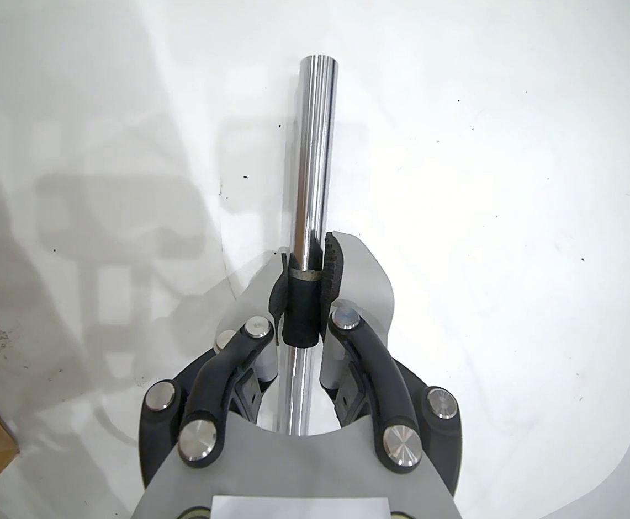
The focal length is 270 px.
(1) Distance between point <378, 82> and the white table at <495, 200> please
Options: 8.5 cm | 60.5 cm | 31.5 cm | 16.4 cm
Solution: 8.5 cm
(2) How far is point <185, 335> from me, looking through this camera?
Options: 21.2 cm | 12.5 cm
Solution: 12.5 cm
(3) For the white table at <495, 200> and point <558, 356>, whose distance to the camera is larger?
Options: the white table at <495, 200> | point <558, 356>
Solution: point <558, 356>
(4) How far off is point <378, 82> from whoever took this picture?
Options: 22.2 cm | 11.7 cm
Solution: 11.7 cm
